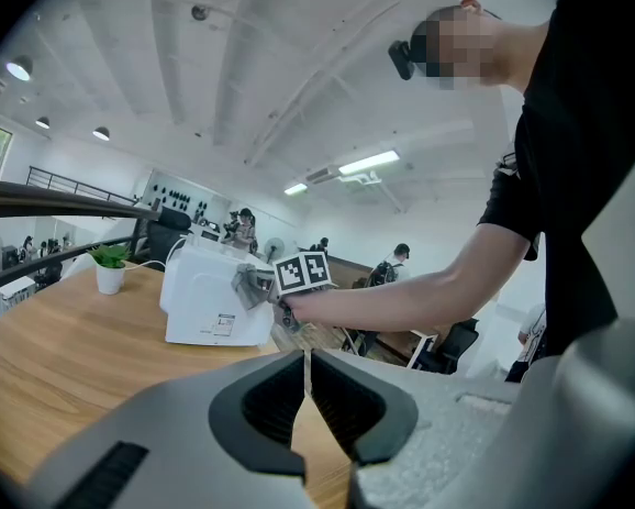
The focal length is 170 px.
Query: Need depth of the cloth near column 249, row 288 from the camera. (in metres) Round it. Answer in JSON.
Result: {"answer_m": 0.4}
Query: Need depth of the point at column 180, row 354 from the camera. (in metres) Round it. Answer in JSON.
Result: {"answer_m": 0.3}
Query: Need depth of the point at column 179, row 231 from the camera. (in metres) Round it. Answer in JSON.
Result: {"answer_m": 1.3}
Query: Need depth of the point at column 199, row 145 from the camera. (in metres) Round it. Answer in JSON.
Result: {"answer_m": 3.8}
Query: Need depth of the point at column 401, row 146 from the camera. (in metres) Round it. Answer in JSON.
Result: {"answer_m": 2.4}
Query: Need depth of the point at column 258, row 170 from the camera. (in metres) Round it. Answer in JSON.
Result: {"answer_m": 5.1}
